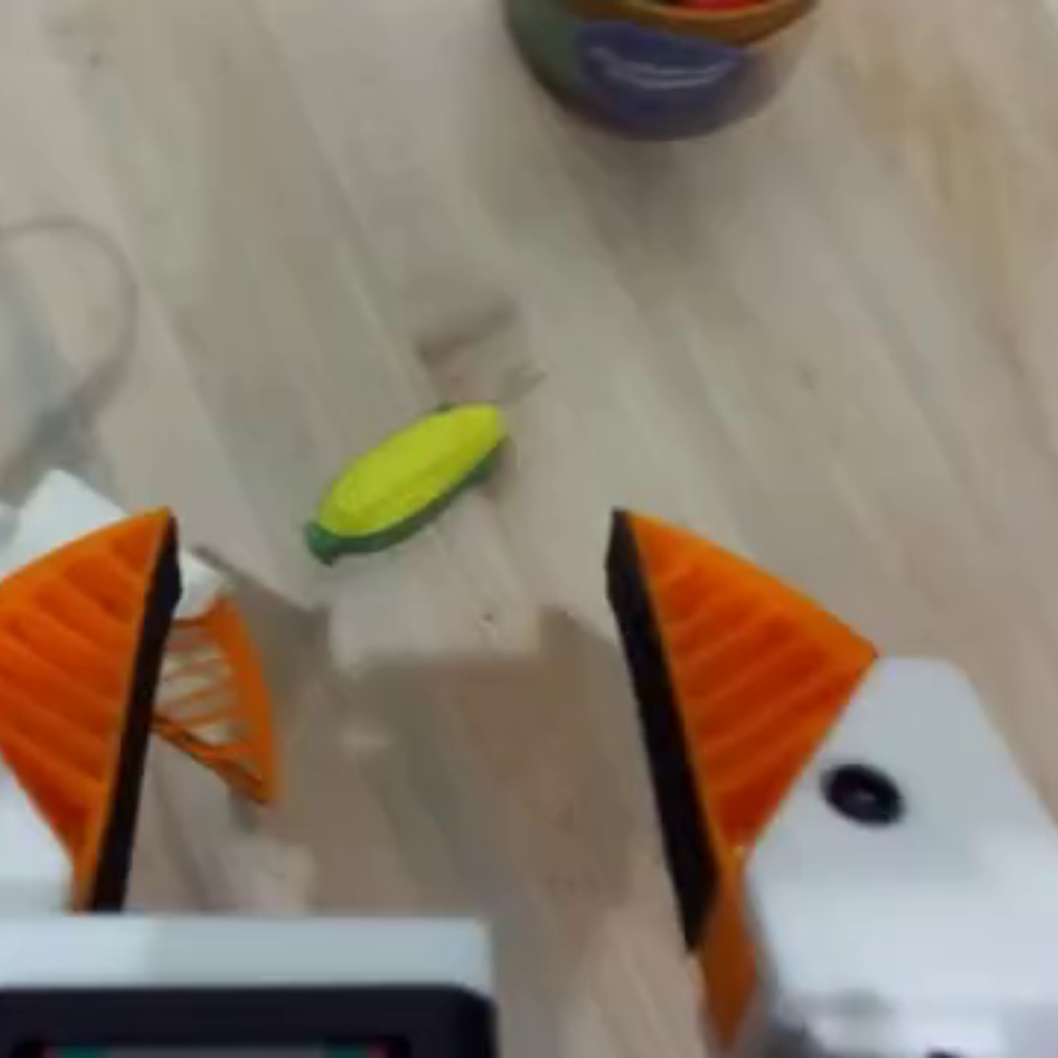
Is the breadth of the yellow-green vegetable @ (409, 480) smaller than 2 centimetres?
No
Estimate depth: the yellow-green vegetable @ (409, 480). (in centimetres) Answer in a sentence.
The depth of the yellow-green vegetable @ (409, 480) is 42.1 centimetres.
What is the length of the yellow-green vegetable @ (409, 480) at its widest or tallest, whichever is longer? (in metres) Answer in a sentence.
Taking its longest dimension, the yellow-green vegetable @ (409, 480) measures about 0.096 metres.
